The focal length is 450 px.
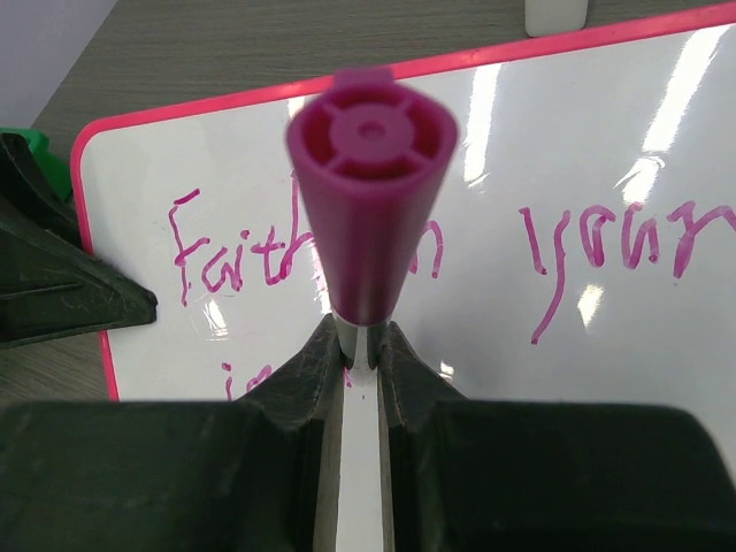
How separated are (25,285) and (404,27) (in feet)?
1.249

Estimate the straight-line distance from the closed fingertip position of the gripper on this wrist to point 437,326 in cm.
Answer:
4.3

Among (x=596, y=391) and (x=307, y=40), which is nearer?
(x=596, y=391)

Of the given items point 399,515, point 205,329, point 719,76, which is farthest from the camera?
point 205,329

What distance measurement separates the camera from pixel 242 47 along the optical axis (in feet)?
1.641

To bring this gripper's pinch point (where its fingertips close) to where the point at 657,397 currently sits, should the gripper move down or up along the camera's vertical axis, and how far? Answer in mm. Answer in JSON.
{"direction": "down", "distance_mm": 24}

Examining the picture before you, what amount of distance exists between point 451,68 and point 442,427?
0.499 ft

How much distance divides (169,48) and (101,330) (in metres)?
0.457

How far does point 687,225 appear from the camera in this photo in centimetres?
14.6

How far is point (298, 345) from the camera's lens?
0.203 meters

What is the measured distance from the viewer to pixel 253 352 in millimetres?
212

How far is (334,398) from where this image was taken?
3.44 inches

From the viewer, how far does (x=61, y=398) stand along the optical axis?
15.10 inches

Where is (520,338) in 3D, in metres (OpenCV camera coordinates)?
(0.057, 0.024, 0.170)

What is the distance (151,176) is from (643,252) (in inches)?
8.37

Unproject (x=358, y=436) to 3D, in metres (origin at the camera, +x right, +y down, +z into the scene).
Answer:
(-0.005, 0.071, 0.197)

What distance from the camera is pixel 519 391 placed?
0.172 m

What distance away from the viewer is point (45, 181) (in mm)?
250

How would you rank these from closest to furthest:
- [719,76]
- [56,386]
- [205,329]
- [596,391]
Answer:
1. [719,76]
2. [596,391]
3. [205,329]
4. [56,386]

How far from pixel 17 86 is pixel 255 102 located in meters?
0.632

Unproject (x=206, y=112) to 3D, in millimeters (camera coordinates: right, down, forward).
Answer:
(-72, -72, 198)

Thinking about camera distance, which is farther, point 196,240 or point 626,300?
point 196,240

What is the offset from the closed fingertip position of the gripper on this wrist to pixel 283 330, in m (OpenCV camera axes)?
(-0.036, 0.007, 0.055)

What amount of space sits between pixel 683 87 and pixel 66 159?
60.0 cm

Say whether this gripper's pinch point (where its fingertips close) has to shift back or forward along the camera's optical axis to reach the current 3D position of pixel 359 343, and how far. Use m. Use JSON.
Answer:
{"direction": "back", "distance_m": 0.046}

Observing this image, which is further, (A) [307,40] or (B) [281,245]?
(A) [307,40]

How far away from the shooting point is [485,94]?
15.9cm
